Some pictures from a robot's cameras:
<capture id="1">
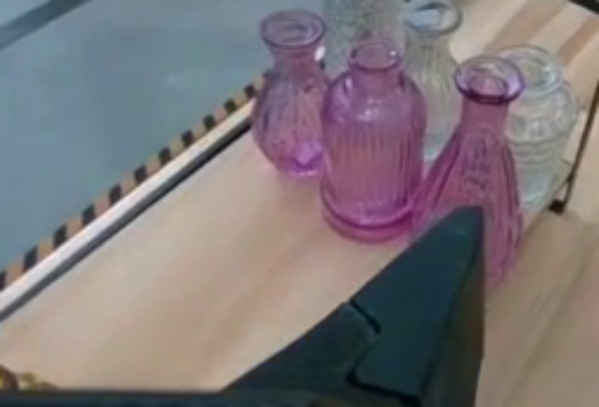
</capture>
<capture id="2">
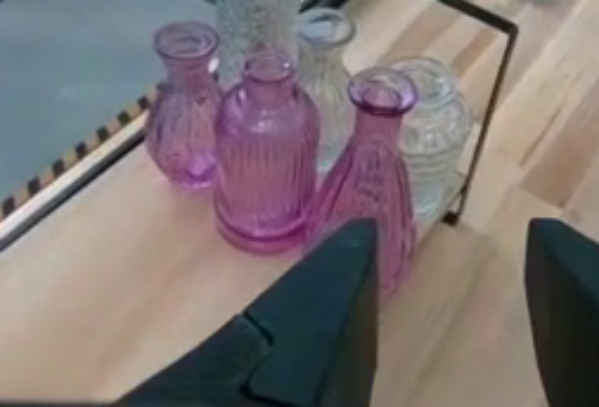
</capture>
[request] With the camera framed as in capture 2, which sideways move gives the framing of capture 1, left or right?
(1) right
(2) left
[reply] 2
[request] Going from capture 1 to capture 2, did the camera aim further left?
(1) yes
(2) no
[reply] 2
